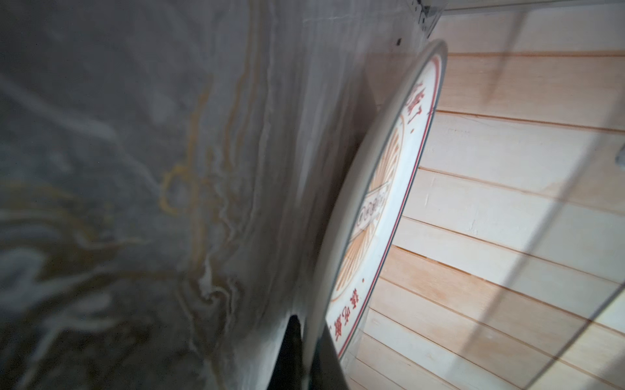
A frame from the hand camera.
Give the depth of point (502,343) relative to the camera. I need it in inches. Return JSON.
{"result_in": 12}
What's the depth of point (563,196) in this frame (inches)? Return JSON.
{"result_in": 9}
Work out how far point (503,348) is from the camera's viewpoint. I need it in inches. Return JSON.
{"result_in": 12}
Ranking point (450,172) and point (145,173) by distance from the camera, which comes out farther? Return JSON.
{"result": "point (450,172)"}
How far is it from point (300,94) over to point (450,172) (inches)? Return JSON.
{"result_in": 11}
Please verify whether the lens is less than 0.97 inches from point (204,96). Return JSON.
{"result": false}
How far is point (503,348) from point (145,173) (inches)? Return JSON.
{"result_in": 18}
